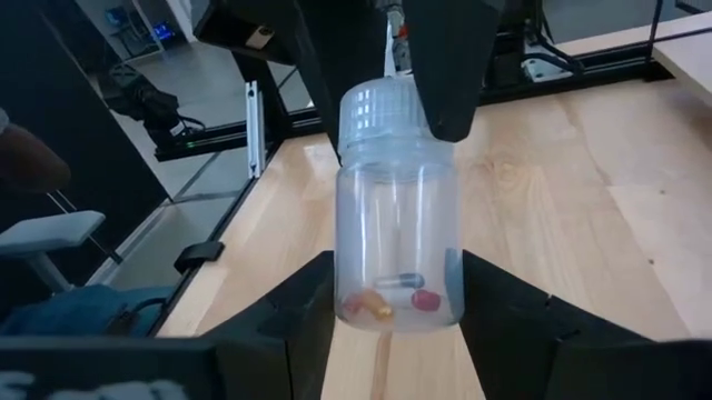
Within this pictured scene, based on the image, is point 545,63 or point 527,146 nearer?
point 527,146

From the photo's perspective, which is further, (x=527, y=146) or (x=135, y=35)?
(x=135, y=35)

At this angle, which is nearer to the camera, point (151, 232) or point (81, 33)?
point (81, 33)

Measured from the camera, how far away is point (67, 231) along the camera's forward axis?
0.656 m

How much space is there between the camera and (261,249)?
39.9 cm

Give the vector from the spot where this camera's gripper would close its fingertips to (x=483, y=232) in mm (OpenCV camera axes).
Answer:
(104, 10, 219)

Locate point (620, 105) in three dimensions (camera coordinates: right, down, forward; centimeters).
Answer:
(31.2, -11.5, 42.3)

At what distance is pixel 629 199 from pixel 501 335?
12.38 inches

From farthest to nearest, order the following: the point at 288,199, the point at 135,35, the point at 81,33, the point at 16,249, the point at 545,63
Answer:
1. the point at 135,35
2. the point at 16,249
3. the point at 81,33
4. the point at 545,63
5. the point at 288,199

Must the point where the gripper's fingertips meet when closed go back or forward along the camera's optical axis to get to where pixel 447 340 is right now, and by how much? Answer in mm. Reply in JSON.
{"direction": "forward", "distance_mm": 148}

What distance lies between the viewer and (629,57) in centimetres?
46.8

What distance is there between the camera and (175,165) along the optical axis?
285.0cm

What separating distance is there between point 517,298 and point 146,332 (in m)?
0.377

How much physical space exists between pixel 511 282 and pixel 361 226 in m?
0.037

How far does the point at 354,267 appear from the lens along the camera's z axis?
8.8 cm

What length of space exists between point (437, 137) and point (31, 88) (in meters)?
2.231

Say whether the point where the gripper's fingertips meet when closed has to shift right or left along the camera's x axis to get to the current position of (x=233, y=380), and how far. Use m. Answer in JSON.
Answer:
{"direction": "left", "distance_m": 0.024}

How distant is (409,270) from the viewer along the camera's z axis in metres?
0.082

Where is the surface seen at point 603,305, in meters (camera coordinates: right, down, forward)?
(0.169, 0.071, 0.246)

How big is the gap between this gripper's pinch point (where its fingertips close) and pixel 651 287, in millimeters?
239

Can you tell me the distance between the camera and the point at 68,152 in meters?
1.773

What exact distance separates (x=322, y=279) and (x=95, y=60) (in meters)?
0.706

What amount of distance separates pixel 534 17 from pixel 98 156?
2.184m

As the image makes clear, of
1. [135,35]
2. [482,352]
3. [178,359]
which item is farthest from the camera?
[135,35]

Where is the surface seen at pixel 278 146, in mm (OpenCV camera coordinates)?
(-132, -93, 602)

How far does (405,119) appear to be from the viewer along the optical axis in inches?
3.49

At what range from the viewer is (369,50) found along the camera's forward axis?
133 millimetres
